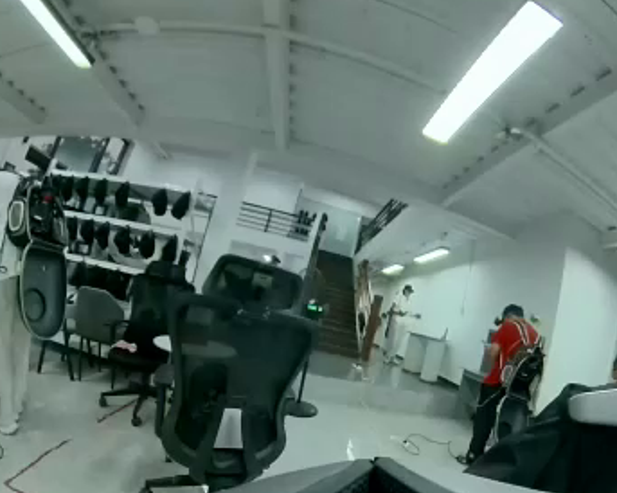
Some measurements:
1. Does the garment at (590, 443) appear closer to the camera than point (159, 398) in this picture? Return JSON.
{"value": true}
